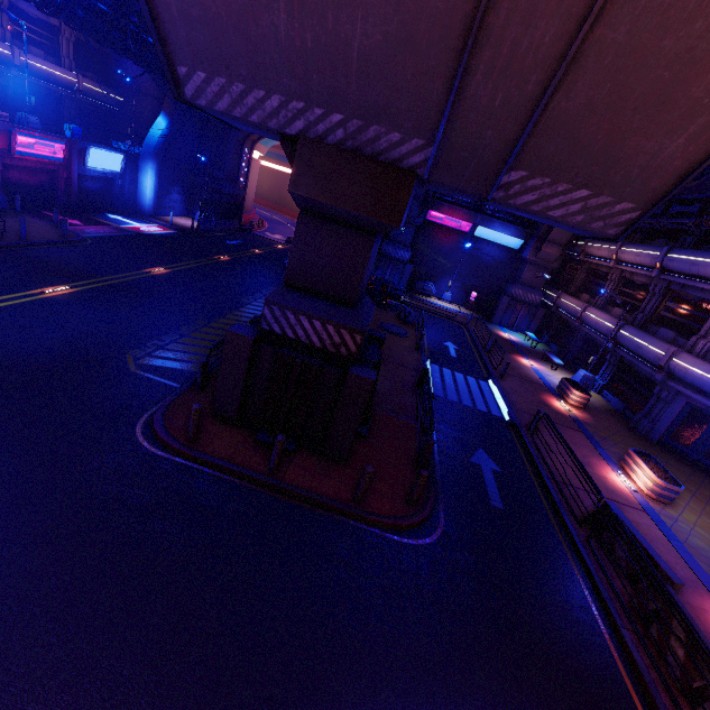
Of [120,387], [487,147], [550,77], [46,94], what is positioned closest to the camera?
[550,77]

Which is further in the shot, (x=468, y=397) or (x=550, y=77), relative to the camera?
(x=468, y=397)

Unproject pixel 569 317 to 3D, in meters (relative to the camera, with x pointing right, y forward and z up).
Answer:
(17.31, 28.95, 3.01)

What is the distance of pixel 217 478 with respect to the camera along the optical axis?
8.49 m

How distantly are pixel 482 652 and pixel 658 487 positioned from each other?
35.3ft

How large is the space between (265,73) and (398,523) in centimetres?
1000

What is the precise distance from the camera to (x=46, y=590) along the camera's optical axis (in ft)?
18.3

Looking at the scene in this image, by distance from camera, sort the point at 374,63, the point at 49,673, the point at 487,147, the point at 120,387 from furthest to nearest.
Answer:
the point at 120,387, the point at 487,147, the point at 374,63, the point at 49,673

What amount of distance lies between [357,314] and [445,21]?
573cm

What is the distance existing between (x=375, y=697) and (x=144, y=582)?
418 centimetres

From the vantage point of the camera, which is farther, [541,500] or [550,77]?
[541,500]

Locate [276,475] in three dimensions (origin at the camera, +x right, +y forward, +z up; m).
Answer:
(-1.94, 8.87, -2.96)

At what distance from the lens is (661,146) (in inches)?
231

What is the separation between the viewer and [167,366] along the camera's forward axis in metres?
12.1

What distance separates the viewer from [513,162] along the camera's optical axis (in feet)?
22.5

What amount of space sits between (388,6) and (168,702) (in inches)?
411

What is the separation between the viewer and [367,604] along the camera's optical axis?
6.87m

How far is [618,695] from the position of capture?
671 centimetres

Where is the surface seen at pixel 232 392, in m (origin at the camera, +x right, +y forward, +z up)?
(-3.32, 9.76, -1.00)

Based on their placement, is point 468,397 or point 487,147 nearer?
point 487,147

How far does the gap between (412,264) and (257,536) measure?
3148 centimetres

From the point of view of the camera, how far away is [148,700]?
4.84m

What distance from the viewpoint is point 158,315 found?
50.1 feet
